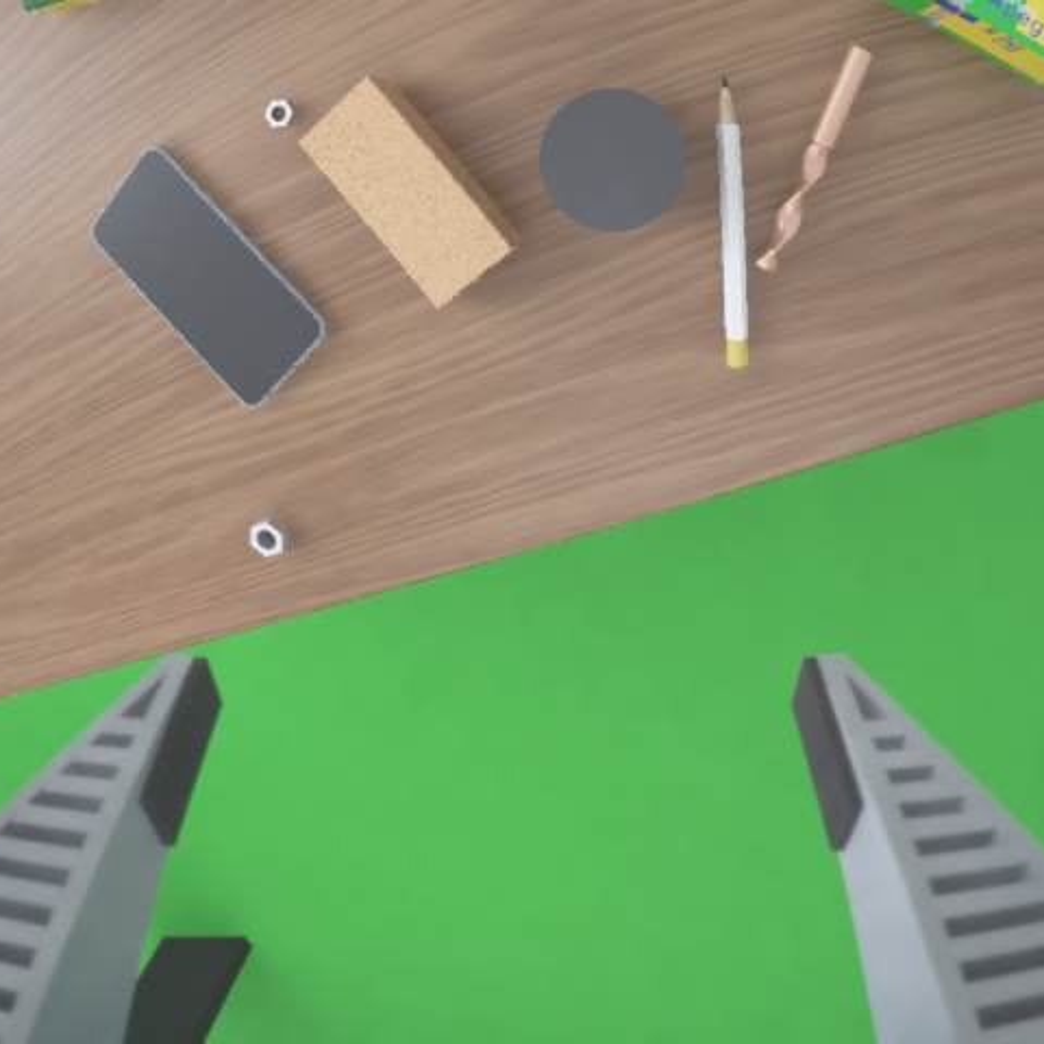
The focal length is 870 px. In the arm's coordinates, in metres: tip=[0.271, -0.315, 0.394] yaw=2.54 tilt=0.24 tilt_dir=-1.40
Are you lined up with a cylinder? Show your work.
Cylinder: pixel (612, 159)
Spot straight below the gripper: (629, 312)
Error right in the image ≈ -0.004 m
Error up in the image ≈ 0.074 m
Image right, in the arm's axes = (cos(yaw), sin(yaw)) = (cos(2.54), sin(2.54)) = (-0.824, 0.566)
Image up, in the arm's axes = (-sin(yaw), cos(yaw)) = (-0.566, -0.824)
Move = error right × image right + error up × image up = -0.004 × (-0.824, 0.566) + 0.074 × (-0.566, -0.824) = (-0.039, -0.063) m
Target = tip + move = (0.271, -0.315) + (-0.039, -0.063) = (0.232, -0.378) m
Distance to move = √((-0.039)² + (-0.063)²) = 0.074 m
Lined up (within 0.02 m)? 0.074 ≥ 0.02, so no
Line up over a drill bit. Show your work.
Drill bit: pixel (818, 148)
Spot straight below the gripper: (629, 312)
Error right in the image ≈ 0.083 m
Error up in the image ≈ 0.082 m
Image right, in the arm's axes = (cos(yaw), sin(yaw)) = (cos(2.54), sin(2.54)) = (-0.824, 0.566)
Image up, in the arm's axes = (-sin(yaw), cos(yaw)) = (-0.566, -0.824)
Move = error right × image right + error up × image up = 0.083 × (-0.824, 0.566) + 0.082 × (-0.566, -0.824) = (-0.115, -0.021) m
Target = tip + move = (0.271, -0.315) + (-0.115, -0.021) = (0.156, -0.336) m
Distance to move = √((-0.115)² + (-0.021)²) = 0.117 m
Lined up to begin with (within 0.02 m)? 0.117 ≥ 0.02, so no
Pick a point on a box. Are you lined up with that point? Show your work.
Box: pixel (409, 190)
Spot straight below the gripper: (629, 312)
Error right in the image ≈ -0.095 m
Error up in the image ≈ 0.060 m
Image right, in the arm's axes = (cos(yaw), sin(yaw)) = (cos(2.54), sin(2.54)) = (-0.824, 0.566)
Image up, in the arm's axes = (-sin(yaw), cos(yaw)) = (-0.566, -0.824)
Move = error right × image right + error up × image up = -0.095 × (-0.824, 0.566) + 0.060 × (-0.566, -0.824) = (0.044, -0.103) m
Target = tip + move = (0.271, -0.315) + (0.044, -0.103) = (0.315, -0.418) m
Distance to move = √(0.044² + (-0.103)²) = 0.112 m
Lined up (within 0.02 m)? 0.112 ≥ 0.02, so no
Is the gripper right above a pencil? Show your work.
Pencil: pixel (731, 231)
Spot straight below the gripper: (629, 312)
Error right in the image ≈ 0.046 m
Error up in the image ≈ 0.043 m
Image right, in the arm's axes = (cos(yaw), sin(yaw)) = (cos(2.54), sin(2.54)) = (-0.824, 0.566)
Image up, in the arm's axes = (-sin(yaw), cos(yaw)) = (-0.566, -0.824)
Move = error right × image right + error up × image up = 0.046 × (-0.824, 0.566) + 0.043 × (-0.566, -0.824) = (-0.062, -0.009) m
Target = tip + move = (0.271, -0.315) + (-0.062, -0.009) = (0.209, -0.324) m
Distance to move = √((-0.062)² + (-0.009)²) = 0.063 m
Lined up (within 0.02 m)? 0.063 ≥ 0.02, so no
